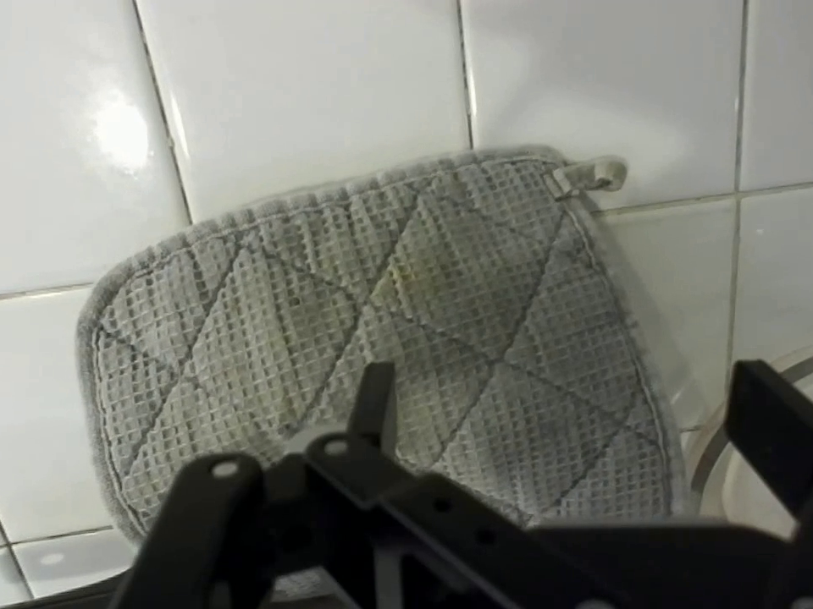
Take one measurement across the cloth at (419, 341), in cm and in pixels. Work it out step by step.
Real size ≈ 19.3 cm
Endpoints: (78, 361), (640, 329)
Size in the image = sqrt((640 - 78)^2 + (361 - 329)^2) = 563 px
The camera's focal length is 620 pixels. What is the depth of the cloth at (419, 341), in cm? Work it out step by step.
Distance = focal length * real size / size in the image = 620 * 19.3 / 563 = 21.3 cm
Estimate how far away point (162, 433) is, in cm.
20.0
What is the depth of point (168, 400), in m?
0.20
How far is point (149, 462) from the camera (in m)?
0.20
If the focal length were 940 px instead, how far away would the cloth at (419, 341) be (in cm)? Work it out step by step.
Distance = focal length * real size / size in the image = 940 * 19.3 / 563 = 32.2 cm
